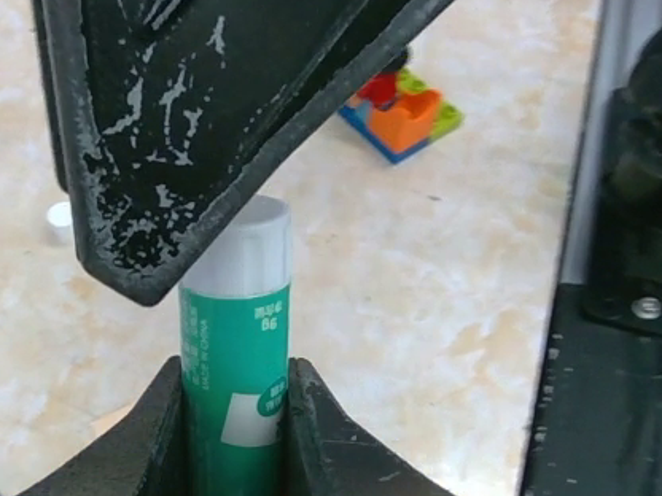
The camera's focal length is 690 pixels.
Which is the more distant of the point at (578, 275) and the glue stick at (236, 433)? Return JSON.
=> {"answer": "point at (578, 275)"}
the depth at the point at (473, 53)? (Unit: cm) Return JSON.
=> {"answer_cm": 56.3}
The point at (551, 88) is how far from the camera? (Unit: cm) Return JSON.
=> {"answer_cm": 54.9}
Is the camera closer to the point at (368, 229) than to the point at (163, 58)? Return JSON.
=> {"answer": false}
